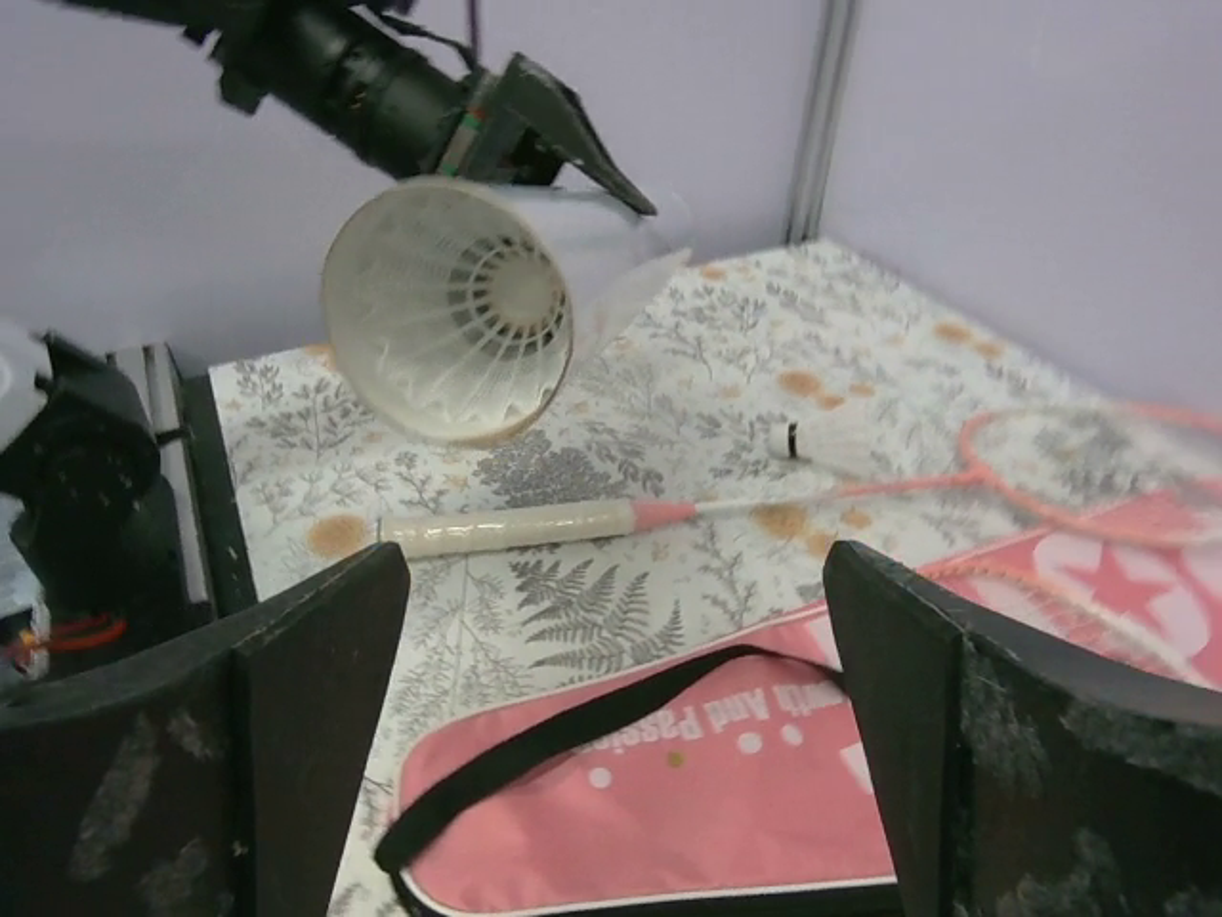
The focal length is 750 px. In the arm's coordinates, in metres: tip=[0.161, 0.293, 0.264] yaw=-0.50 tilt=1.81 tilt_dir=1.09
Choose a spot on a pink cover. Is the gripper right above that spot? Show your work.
Pink cover: at (736, 791)
Spot straight below the gripper: below the image
Gap right in the image ≈ 0.067 m
Gap up in the image ≈ 0.088 m
Image right, in the arm's axes = (cos(yaw), sin(yaw)) = (cos(-0.50), sin(-0.50)) = (0.878, -0.479)
Image up, in the arm's axes = (-sin(yaw), cos(yaw)) = (0.479, 0.878)
Move = gap right × image right + gap up × image up = 0.067 × (0.878, -0.479) + 0.088 × (0.479, 0.878) = (0.101, 0.045) m
New position = tip + move = (0.161, 0.293) + (0.101, 0.045) = (0.262, 0.338) m
Length of the move = √(0.101² + 0.045²) = 0.111 m
Lined up (within 0.02 m)? 0.111 ≥ 0.02, so no
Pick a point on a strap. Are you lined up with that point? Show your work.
Strap: at (583, 725)
Spot straight below the gripper: below the image
Gap right in the image ≈ -0.007 m
Gap up in the image ≈ 0.113 m
Image right, in the arm's axes = (cos(yaw), sin(yaw)) = (cos(-0.50), sin(-0.50)) = (0.878, -0.479)
Image up, in the arm's axes = (-sin(yaw), cos(yaw)) = (0.479, 0.878)
Move = gap right × image right + gap up × image up = -0.007 × (0.878, -0.479) + 0.113 × (0.479, 0.878) = (0.048, 0.103) m
New position = tip + move = (0.161, 0.293) + (0.048, 0.103) = (0.209, 0.396) m
Length of the move = √(0.048² + 0.103²) = 0.114 m
Lined up (within 0.02 m)? 0.114 ≥ 0.02, so no
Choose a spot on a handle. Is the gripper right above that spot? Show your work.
Handle: at (464, 533)
Spot straight below the gripper: below the image
Gap right in the image ≈ -0.087 m
Gap up in the image ≈ 0.252 m
Image right, in the arm's axes = (cos(yaw), sin(yaw)) = (cos(-0.50), sin(-0.50)) = (0.878, -0.479)
Image up, in the arm's axes = (-sin(yaw), cos(yaw)) = (0.479, 0.878)
Move = gap right × image right + gap up × image up = -0.087 × (0.878, -0.479) + 0.252 × (0.479, 0.878) = (0.044, 0.263) m
New position = tip + move = (0.161, 0.293) + (0.044, 0.263) = (0.205, 0.556) m
Length of the move = √(0.044² + 0.263²) = 0.267 m
Lined up (within 0.02 m)? 0.267 ≥ 0.02, so no
